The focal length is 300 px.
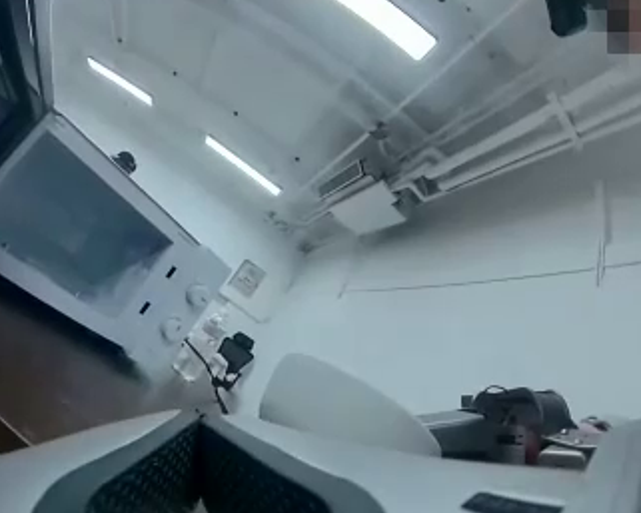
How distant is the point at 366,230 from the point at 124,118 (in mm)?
4025

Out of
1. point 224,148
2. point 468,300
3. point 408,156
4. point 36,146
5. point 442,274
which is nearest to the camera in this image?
point 36,146

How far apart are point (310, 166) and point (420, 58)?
2.400m

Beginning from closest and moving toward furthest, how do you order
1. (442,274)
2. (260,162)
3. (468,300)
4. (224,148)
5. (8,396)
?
1. (8,396)
2. (468,300)
3. (442,274)
4. (224,148)
5. (260,162)

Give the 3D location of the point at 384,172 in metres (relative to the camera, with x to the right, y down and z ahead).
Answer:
(0.657, -0.824, 3.104)

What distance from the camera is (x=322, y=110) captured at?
3.161m

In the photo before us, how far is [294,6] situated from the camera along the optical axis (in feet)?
7.391

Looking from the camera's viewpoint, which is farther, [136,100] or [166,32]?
[136,100]

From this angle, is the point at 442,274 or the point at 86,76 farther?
the point at 86,76

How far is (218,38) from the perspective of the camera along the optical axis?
2.720 metres

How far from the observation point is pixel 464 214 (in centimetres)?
280.3

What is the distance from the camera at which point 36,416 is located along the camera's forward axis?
13.9 centimetres

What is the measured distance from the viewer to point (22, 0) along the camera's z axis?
0.086m

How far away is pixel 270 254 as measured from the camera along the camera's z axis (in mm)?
4896

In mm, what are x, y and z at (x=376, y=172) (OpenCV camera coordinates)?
(567, -810, 3046)

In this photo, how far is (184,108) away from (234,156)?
119.1 cm

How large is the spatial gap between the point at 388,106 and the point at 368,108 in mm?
220

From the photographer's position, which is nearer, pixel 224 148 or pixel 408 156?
pixel 408 156

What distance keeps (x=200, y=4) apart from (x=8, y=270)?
11.276 ft

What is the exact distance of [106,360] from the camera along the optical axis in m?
0.354

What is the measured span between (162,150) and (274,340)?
3411 mm

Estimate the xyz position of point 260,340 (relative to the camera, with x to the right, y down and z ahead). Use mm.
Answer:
(-852, 1274, 4420)

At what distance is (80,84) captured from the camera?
11.440ft
